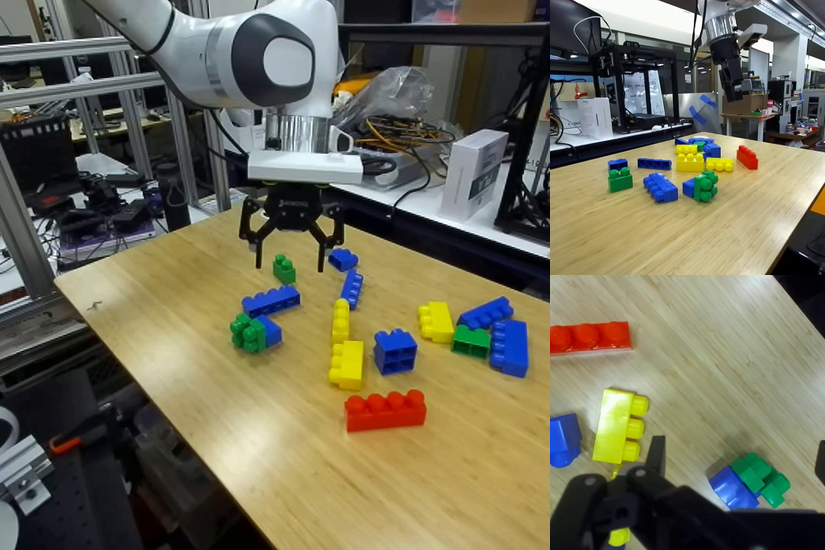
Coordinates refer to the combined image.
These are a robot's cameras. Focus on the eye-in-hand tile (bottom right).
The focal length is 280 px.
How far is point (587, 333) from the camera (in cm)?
32.2
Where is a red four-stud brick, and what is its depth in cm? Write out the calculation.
Position in the image: (574, 339)
Endpoints: (573, 325), (575, 353)
Span in the image = √((575 - 573)² + (353 - 325)²) = 28 px
Real span ≈ 3.4 cm
Distance = focal length × real span / span in the image = 280 × 3.4 / 28 = 34.0 cm
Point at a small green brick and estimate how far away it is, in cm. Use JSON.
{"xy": [754, 475], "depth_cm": 34.8}
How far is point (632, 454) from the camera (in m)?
0.375
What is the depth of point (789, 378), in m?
0.407
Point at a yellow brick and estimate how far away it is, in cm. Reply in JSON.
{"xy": [612, 425], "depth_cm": 36.2}
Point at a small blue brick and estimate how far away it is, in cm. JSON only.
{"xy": [734, 489], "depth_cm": 36.1}
